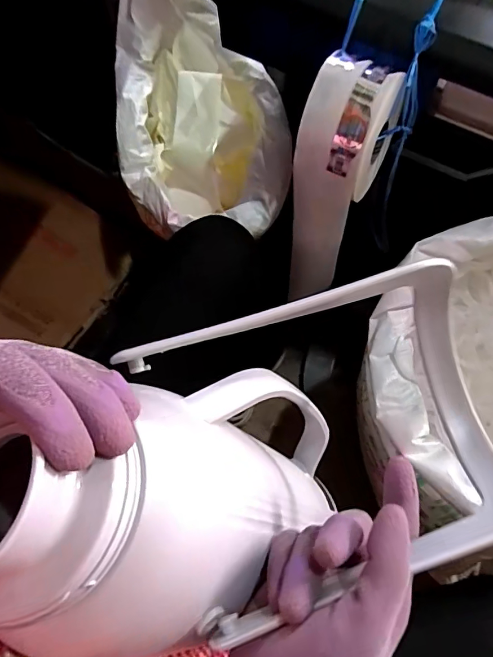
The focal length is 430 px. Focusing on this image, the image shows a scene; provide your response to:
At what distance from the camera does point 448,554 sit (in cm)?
21.0

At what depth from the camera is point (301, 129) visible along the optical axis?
0.453 m

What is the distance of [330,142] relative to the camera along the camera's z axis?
45.3 cm

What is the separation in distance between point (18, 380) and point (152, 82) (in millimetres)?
731

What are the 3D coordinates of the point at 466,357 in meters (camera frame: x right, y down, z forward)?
(0.268, 0.038, 0.488)

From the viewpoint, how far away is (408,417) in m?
0.451

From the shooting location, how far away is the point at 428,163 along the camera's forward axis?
75.0cm

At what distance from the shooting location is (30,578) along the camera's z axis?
0.176 metres

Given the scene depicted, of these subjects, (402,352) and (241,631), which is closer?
(241,631)

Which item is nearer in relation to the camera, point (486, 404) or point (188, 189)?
point (486, 404)

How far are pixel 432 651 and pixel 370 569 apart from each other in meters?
0.211

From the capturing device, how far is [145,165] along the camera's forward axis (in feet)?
2.513

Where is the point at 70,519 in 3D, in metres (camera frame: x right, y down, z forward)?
(-0.071, 0.081, 0.181)

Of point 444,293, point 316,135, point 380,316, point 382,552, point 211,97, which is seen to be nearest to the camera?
point 382,552

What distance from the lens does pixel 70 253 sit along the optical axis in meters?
1.048

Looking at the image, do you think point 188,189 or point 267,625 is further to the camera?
point 188,189

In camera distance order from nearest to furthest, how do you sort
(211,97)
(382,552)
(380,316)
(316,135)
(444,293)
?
(382,552) < (444,293) < (316,135) < (380,316) < (211,97)

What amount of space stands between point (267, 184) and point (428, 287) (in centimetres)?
50.3

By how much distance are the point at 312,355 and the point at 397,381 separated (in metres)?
0.422

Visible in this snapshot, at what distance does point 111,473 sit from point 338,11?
1.647ft

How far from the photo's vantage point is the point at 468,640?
1.014ft

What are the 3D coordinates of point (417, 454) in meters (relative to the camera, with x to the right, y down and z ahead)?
(0.186, 0.138, 0.429)

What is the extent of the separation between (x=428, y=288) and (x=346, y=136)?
0.253 meters
